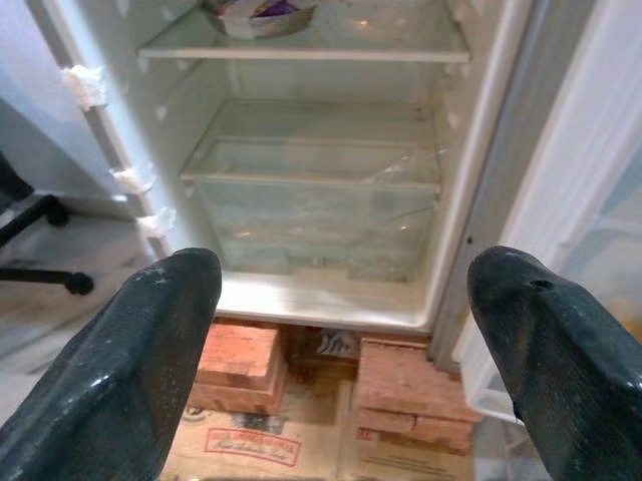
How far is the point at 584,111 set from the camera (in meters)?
0.259

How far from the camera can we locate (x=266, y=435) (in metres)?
0.762

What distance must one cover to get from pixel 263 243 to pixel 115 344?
0.626m

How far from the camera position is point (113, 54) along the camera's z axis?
1.450 ft

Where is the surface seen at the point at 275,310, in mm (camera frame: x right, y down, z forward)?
(-75, 116, 682)

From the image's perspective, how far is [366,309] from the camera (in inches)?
26.53

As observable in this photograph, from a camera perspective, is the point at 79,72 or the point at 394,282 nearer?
the point at 79,72

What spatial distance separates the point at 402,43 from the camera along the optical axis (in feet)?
1.490

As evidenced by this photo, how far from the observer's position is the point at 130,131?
481 millimetres

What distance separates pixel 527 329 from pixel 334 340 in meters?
0.835

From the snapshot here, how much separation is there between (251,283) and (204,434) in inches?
12.17

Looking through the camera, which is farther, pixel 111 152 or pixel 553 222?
pixel 111 152

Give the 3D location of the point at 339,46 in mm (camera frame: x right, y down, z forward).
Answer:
(22, -216, 452)

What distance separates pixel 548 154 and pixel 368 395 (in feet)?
1.506

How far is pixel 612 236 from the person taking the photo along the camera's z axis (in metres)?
0.304

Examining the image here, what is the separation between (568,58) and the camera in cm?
27.9

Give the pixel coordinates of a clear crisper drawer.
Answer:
(321, 210)

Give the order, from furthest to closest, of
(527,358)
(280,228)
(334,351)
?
(334,351) > (280,228) > (527,358)
